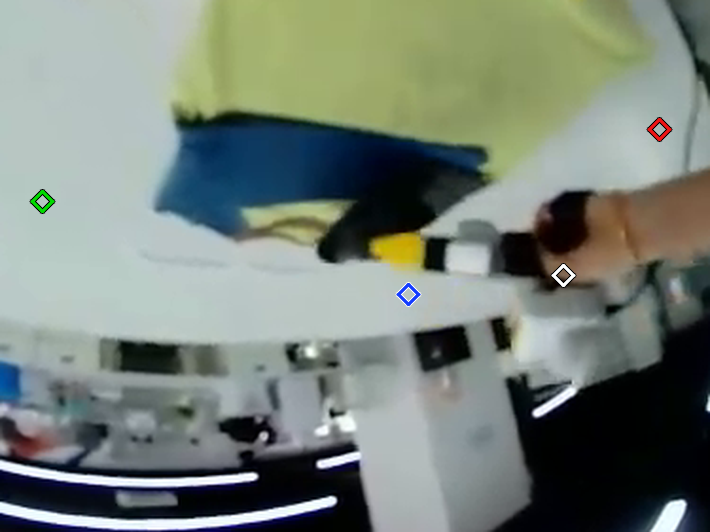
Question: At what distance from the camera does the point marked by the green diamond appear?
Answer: Depth: 12.4 in.

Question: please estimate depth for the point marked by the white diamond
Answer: 10.0 in.

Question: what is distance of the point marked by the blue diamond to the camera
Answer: Close to 35.5 in.

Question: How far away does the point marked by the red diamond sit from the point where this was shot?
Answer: I'd estimate 16.7 in.

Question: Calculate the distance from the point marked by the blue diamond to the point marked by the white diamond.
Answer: Around 25.6 in, point to point.

